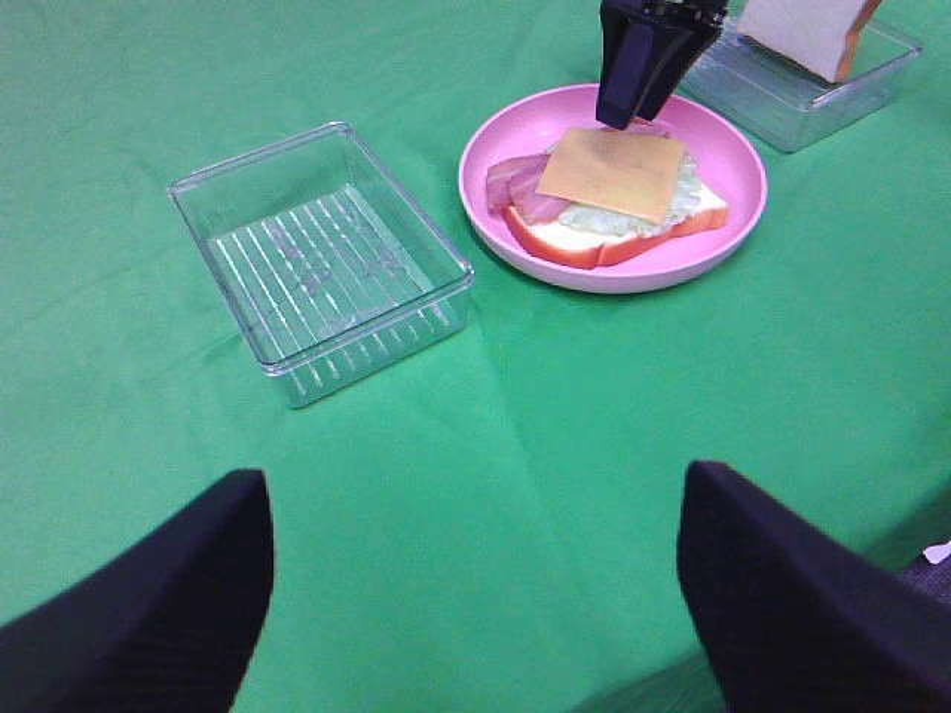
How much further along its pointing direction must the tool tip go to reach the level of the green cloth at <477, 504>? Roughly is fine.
9 in

